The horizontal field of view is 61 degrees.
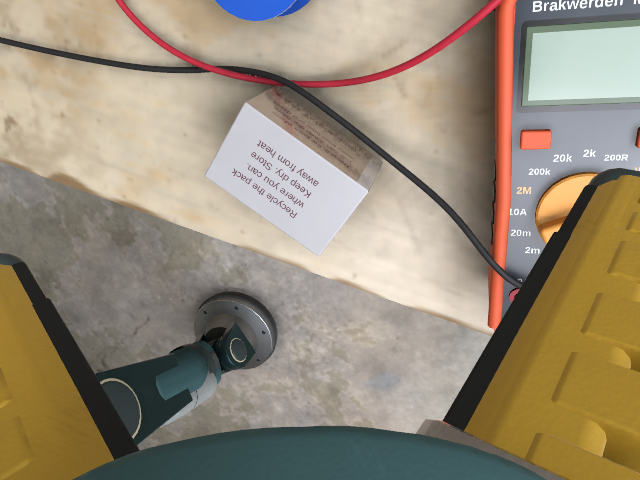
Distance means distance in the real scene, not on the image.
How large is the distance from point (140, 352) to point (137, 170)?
1.374ft

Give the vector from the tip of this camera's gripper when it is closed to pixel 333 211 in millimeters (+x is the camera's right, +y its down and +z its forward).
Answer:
(10, -20, 139)

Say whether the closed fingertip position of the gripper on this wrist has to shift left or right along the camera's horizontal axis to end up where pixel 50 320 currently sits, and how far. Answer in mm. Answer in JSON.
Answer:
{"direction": "left", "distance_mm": 44}

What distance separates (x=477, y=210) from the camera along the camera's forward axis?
28.6 centimetres

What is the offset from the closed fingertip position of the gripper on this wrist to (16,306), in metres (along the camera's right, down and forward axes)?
(-0.051, 0.005, -0.023)

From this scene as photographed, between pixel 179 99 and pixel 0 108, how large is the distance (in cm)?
12.5

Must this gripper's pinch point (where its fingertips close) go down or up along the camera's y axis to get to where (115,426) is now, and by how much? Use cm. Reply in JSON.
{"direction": "down", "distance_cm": 1.9}

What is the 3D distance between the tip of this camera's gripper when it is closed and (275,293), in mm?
479

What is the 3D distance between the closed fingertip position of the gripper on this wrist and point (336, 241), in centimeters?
19.8

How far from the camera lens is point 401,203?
0.295 meters

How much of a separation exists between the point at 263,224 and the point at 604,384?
27.0cm

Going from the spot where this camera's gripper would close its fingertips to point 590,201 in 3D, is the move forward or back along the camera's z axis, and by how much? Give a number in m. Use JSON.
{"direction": "back", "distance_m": 0.020}

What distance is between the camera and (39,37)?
308 mm

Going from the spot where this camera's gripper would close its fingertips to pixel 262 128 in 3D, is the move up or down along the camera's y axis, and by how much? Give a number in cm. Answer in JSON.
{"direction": "up", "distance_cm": 5.8}

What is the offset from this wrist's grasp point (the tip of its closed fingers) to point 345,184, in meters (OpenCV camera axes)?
(0.015, -0.032, 0.132)

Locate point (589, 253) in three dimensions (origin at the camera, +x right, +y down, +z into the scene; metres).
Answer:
(0.042, 0.002, 0.084)

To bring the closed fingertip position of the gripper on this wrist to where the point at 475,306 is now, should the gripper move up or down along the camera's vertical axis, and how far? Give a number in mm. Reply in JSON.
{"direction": "down", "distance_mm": 32}

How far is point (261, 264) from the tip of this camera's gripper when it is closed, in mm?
466

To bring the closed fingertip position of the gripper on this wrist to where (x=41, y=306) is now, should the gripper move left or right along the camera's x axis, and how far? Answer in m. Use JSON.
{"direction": "left", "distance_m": 0.047}

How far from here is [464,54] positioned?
255mm
